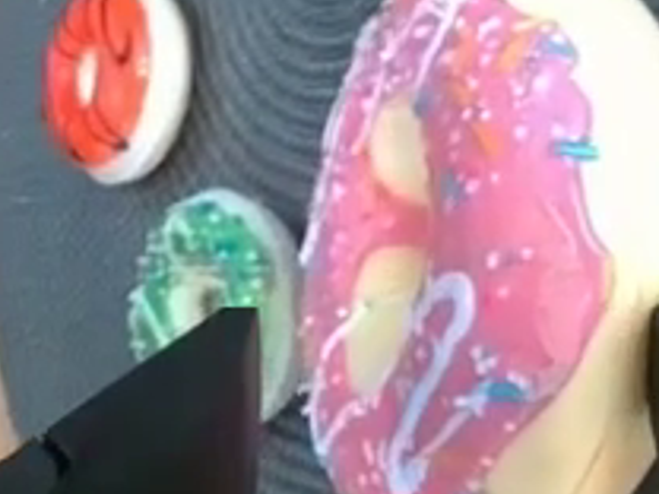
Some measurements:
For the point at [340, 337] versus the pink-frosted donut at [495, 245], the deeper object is the point at [340, 337].
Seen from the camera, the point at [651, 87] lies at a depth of 111 mm.
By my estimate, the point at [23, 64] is 322 mm from the camera.
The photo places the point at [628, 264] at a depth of 105 mm.
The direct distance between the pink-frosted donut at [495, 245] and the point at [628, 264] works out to 14 mm.
